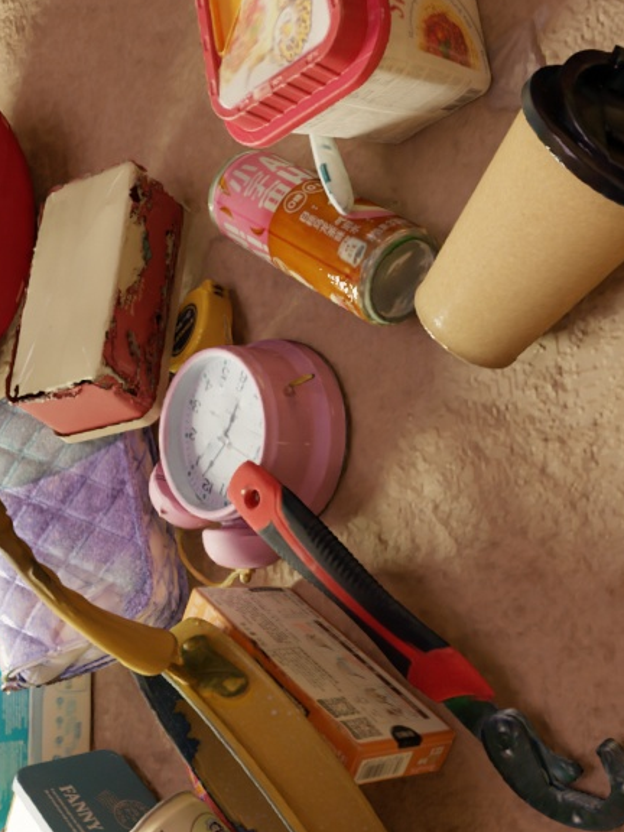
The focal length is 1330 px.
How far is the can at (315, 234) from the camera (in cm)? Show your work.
Edge pixels: (217, 174), (417, 288)
Real span ≈ 12.9 cm
Apparent span = √((417 - 217)² + (288 - 174)²) = 230 px
Distance from the camera = focal length · real span / apparent span = 1330 · 12.9 / 230 = 74.6 cm
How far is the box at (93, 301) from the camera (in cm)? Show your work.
Edge pixels: (128, 162), (71, 441)
Real span ≈ 18.1 cm
Apparent span = √((128 - 71)² + (441 - 162)²) = 285 px
Distance from the camera = focal length · real span / apparent span = 1330 · 18.1 / 285 = 84.5 cm
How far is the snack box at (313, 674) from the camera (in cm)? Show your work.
Edge pixels: (233, 586), (427, 773)
Real span ≈ 14.8 cm
Apparent span = √((427 - 233)² + (773 - 586)²) = 269 px
Distance from the camera = focal length · real span / apparent span = 1330 · 14.8 / 269 = 73.2 cm
